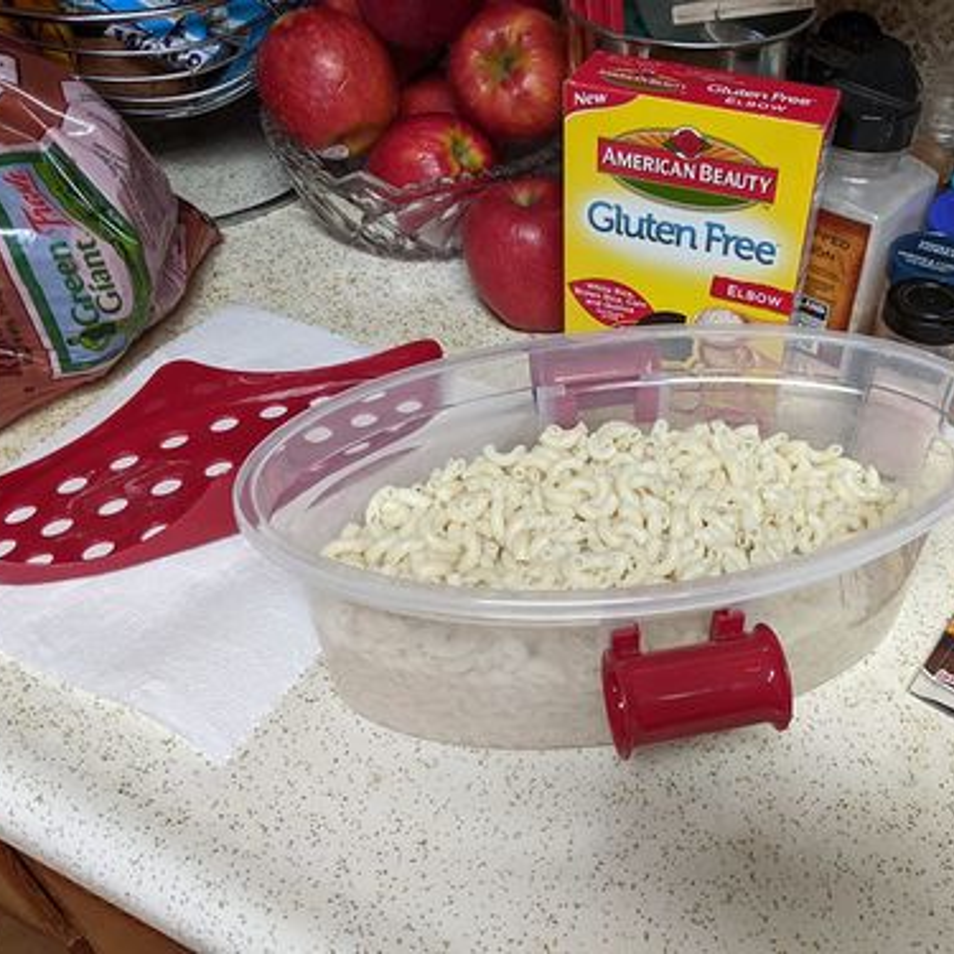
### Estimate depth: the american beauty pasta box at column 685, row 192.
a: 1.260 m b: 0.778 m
b: 0.778 m

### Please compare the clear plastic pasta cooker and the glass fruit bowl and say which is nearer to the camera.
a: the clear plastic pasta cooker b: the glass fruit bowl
a: the clear plastic pasta cooker

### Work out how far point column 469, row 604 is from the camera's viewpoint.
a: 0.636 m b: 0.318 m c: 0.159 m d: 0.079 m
a: 0.636 m

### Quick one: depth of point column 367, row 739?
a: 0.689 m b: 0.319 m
a: 0.689 m

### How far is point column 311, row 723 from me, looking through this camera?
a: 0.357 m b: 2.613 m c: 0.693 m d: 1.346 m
c: 0.693 m

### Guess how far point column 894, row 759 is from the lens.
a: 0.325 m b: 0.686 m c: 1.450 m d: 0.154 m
b: 0.686 m

